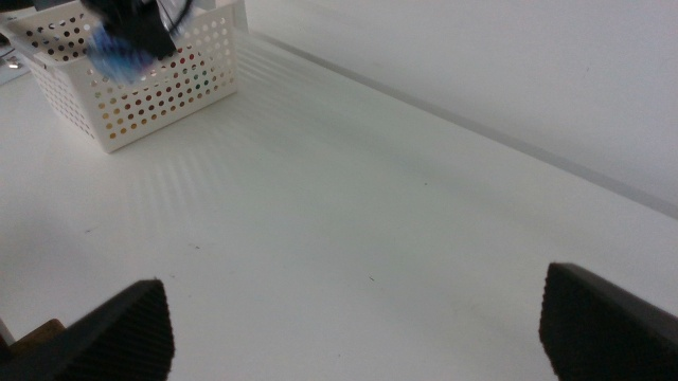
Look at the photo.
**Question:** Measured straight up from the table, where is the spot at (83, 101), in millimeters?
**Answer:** 86 millimeters

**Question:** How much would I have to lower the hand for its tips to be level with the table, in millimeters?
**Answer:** 295 millimeters

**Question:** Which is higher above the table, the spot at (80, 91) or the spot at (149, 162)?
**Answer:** The spot at (80, 91)

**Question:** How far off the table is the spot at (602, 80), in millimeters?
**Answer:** 104 millimeters

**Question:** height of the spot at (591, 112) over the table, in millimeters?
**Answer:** 61 millimeters

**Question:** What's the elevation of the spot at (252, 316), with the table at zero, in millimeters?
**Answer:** 0 millimeters

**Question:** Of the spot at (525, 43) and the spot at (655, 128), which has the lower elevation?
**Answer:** The spot at (655, 128)

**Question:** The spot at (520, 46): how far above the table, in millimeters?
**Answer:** 115 millimeters

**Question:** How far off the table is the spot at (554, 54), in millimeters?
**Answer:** 118 millimeters

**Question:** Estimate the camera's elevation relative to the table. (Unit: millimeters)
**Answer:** 399 millimeters

